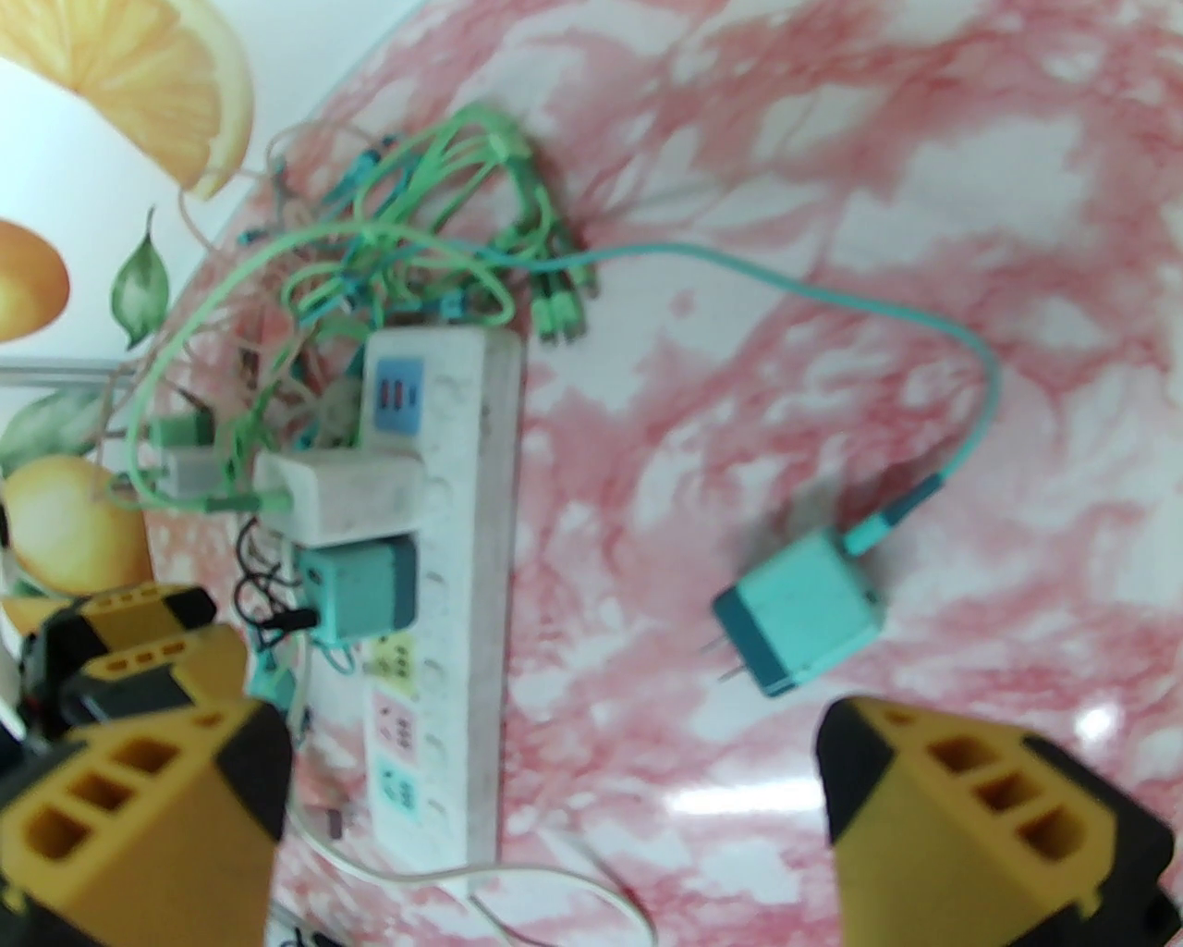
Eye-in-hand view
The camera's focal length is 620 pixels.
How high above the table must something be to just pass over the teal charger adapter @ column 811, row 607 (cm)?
2.8 centimetres
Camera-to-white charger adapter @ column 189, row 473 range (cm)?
35.1 centimetres
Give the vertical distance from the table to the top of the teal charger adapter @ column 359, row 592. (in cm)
7.7 centimetres
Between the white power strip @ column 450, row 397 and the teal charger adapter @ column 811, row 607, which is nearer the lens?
the teal charger adapter
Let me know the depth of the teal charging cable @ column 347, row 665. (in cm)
36.1 centimetres
